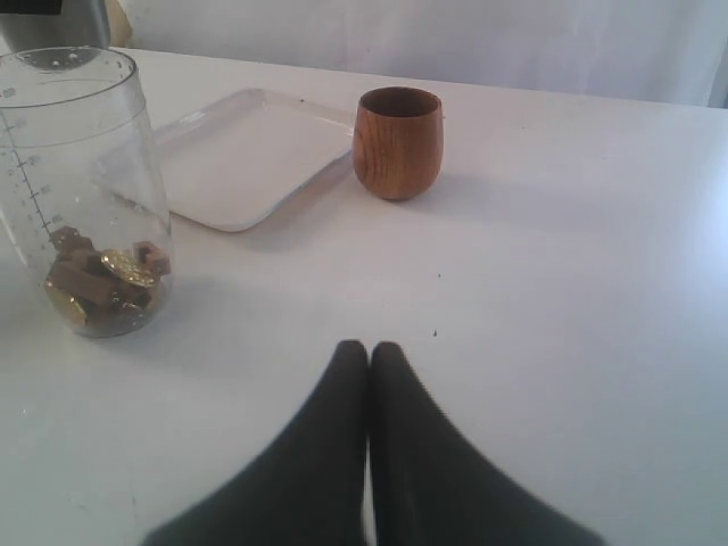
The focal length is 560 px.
viewer distance to pixel column 237, row 281 = 39 cm
Euclidean pixel column 413, row 510–the brown wooden cup at pixel column 397, row 141 = 39 cm
the white tray at pixel column 245, row 159 depth estimate = 52 cm
measured distance pixel column 300, row 487 to the white tray at pixel column 245, row 159 = 48 cm
sensor-to-brown wooden cup at pixel column 397, row 141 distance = 43 cm
closer: pixel column 264, row 22 or pixel column 675, row 386 = Pixel column 675, row 386
straight-line distance pixel column 427, row 233 to pixel column 237, row 281 = 15 cm
